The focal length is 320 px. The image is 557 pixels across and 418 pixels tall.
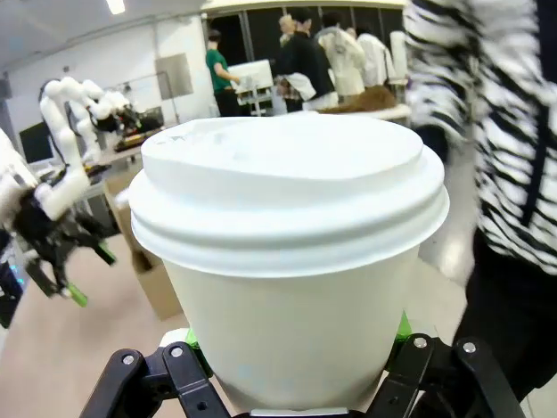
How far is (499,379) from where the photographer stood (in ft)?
0.233

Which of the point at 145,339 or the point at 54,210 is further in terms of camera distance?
the point at 145,339

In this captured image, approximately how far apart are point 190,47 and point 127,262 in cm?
587.6

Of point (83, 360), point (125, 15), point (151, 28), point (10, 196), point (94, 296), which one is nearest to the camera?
point (10, 196)

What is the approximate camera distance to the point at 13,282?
1.653m

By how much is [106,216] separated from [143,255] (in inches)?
75.48

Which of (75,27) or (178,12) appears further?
(178,12)

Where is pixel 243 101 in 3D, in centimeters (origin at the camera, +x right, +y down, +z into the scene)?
(-52.7, -163.6, 473.0)

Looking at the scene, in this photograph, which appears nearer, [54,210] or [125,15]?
[54,210]

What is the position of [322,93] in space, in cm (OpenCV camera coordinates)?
(39.1, -104.4, 278.3)

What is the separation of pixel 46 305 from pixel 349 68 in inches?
124.88

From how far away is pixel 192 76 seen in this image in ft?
18.444

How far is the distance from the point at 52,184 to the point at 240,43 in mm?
6258

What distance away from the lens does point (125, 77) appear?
16.953 feet

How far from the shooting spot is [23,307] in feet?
1.786

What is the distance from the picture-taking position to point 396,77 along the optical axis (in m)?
4.037

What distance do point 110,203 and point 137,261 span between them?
0.110 metres

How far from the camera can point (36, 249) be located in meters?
0.362

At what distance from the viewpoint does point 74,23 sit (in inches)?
144.82

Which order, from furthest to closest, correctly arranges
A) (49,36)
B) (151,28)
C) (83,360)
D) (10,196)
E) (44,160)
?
(151,28), (49,36), (44,160), (83,360), (10,196)

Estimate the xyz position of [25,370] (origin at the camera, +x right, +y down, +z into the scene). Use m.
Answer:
(-0.434, 0.273, 0.379)

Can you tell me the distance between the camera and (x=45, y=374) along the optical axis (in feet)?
1.228

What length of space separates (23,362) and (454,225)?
250.0cm
